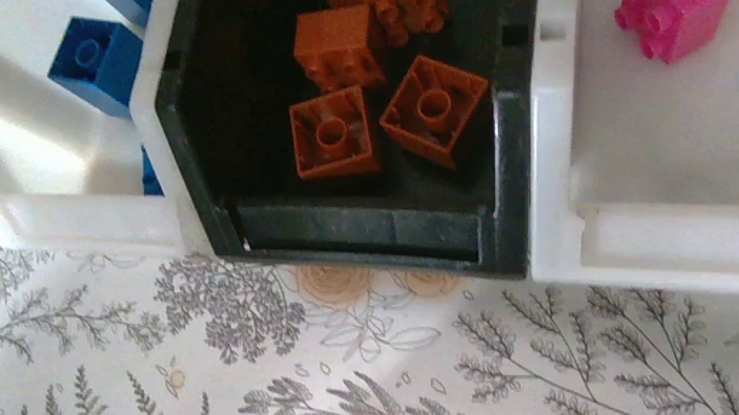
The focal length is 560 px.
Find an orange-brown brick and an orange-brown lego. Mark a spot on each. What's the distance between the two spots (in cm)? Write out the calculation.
Orange-brown brick: pixel (338, 50), depth: about 21.9 cm
Orange-brown lego: pixel (428, 116), depth: about 22.0 cm
Difference in the image plane: about 4.4 cm
Depth difference = 22.0 - 21.9 = 0.1 cm
Total distance = sqrt(difference in the image plane^2 + depth difference^2) = sqrt(4.4^2 + 0.1^2) = 4.4 cm
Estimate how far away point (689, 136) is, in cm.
20.4
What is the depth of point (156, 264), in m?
0.27
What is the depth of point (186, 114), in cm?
18.6
